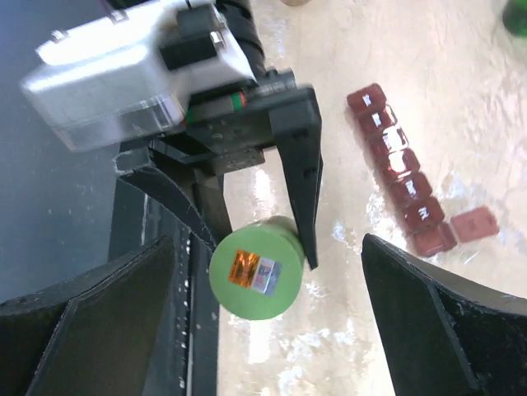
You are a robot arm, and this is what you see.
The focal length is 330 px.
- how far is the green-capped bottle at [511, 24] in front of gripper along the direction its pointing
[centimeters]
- The axial distance from the jaws to the green-capped bottle at [511, 24] is 31.0 centimeters.
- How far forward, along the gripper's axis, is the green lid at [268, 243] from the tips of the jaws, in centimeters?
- Looking down the gripper's axis, the fingertips are behind the green lid at [268, 243] by 1.0 centimeters.
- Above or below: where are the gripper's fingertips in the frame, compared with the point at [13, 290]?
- In the frame, the gripper's fingertips are above the point at [13, 290].
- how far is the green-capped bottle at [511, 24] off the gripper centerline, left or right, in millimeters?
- Measured left/right from the fingertips, the green-capped bottle at [511, 24] sits 277 millimeters to the right.
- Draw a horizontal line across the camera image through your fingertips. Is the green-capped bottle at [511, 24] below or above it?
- In the camera image, the green-capped bottle at [511, 24] is above the fingertips.
